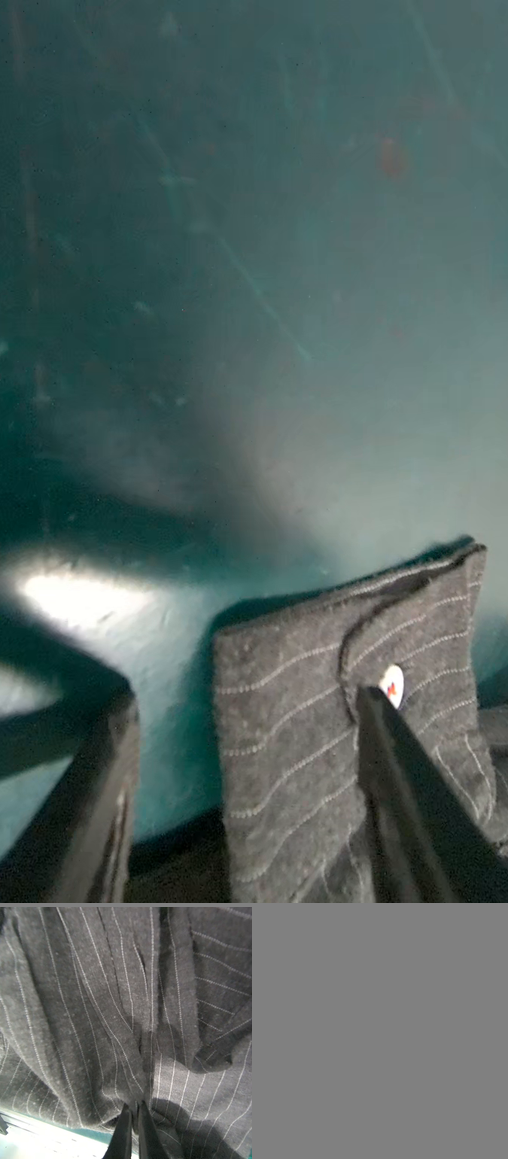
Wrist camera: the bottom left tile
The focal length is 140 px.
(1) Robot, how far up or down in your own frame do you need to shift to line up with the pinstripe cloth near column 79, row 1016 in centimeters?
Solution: Moving 5.1cm up aligns it.
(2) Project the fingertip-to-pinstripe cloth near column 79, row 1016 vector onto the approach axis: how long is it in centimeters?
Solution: 3.1cm ahead.
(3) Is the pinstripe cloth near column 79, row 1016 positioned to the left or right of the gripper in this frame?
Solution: My answer: left.
